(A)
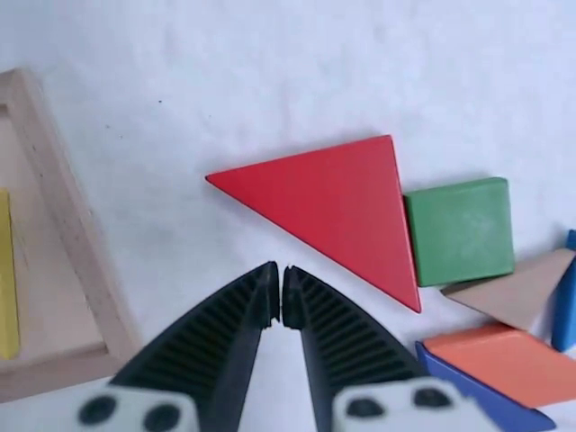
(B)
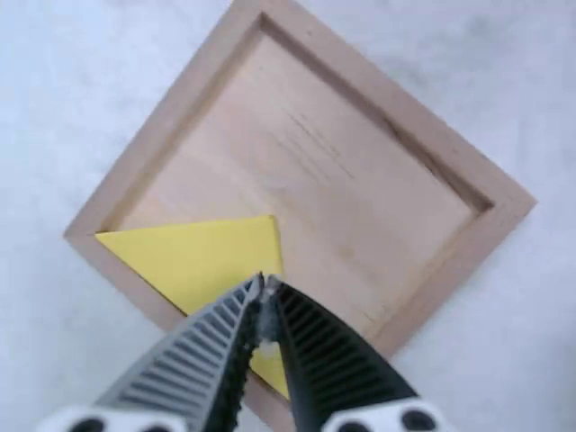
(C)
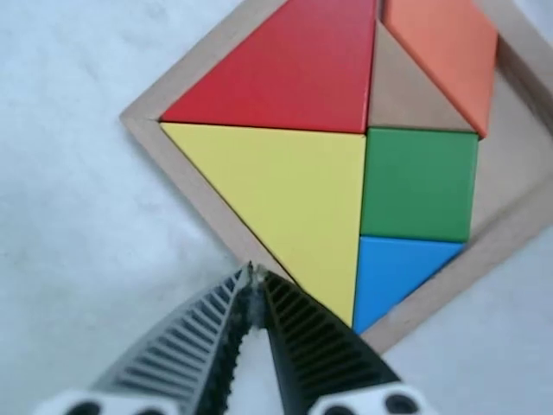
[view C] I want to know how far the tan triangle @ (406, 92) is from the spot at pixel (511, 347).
That's roughly 9.0 cm.
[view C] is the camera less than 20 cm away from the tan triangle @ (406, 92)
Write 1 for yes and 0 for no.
1
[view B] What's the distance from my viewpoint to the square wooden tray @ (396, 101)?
13.2 cm, roughly.
